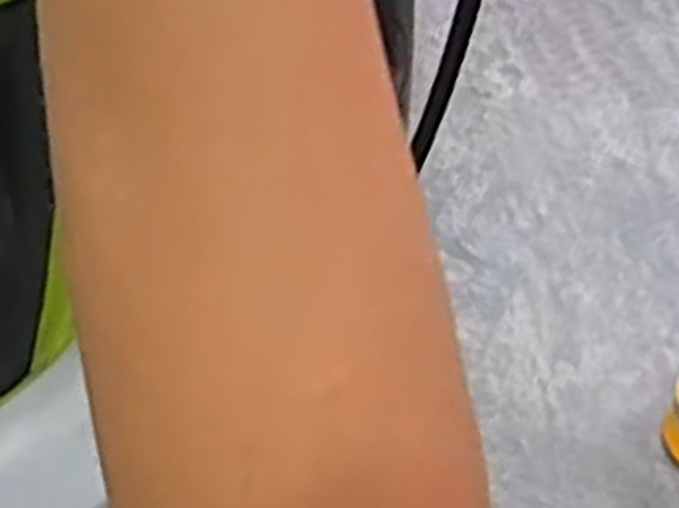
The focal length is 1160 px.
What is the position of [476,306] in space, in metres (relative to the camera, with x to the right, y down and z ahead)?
(0.109, 0.043, 0.927)

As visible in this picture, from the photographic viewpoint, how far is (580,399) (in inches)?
34.27

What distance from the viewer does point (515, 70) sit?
1.149m

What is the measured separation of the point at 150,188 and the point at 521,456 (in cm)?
68.2

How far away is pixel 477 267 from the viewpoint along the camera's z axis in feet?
3.137

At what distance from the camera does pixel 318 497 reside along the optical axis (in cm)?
19.2

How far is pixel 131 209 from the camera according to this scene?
0.186m

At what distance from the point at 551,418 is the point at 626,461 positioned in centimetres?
6.1

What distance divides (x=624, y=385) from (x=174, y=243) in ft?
2.424

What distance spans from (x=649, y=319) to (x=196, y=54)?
795mm

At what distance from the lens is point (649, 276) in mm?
965

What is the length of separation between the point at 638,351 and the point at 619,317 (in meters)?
0.038

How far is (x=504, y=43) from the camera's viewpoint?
3.859ft

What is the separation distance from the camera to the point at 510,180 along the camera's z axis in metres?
1.036

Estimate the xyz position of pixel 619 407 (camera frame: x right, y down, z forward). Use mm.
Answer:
(209, 115, 864)

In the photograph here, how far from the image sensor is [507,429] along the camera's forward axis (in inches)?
33.17

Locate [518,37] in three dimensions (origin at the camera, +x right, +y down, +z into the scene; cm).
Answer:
(18.0, -21.6, 118.3)

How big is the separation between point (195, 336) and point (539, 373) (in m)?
0.733
